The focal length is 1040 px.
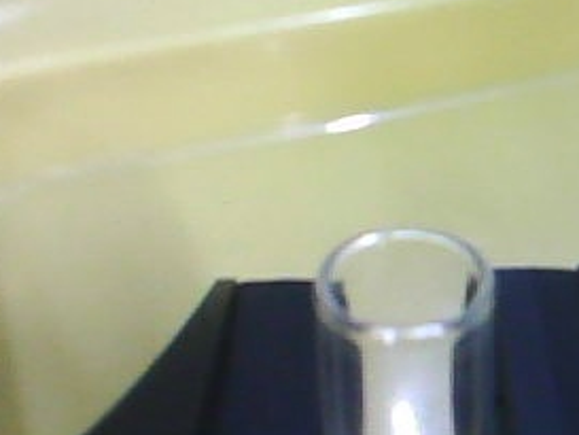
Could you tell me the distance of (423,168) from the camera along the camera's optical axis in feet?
0.69

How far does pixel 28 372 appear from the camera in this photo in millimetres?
189

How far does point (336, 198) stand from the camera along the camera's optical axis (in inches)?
8.13

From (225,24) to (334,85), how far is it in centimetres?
3.2

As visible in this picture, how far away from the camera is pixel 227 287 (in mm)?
109

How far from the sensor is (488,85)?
21.7 cm

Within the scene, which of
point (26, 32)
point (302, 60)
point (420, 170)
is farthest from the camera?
point (420, 170)

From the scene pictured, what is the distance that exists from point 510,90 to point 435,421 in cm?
12.7

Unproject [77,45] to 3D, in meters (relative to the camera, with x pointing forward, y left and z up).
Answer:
(0.171, 0.034, 0.028)

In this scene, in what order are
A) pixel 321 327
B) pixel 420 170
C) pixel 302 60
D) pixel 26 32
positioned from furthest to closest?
pixel 420 170 → pixel 302 60 → pixel 26 32 → pixel 321 327

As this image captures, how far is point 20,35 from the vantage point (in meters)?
0.17

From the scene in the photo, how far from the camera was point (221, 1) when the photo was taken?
177 millimetres

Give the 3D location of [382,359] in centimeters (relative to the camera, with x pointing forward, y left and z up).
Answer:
(10.2, -0.9, -1.3)

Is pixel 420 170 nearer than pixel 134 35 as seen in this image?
No

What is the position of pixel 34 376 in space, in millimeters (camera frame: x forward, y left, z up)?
(189, 42, -26)

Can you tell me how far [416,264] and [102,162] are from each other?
10.1 centimetres

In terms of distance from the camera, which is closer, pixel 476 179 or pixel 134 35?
pixel 134 35

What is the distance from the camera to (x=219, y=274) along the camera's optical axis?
199mm

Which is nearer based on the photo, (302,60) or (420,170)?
(302,60)

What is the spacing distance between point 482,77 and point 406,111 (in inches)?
0.71

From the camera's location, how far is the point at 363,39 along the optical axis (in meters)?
0.19

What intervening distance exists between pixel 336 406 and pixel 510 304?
0.02 meters
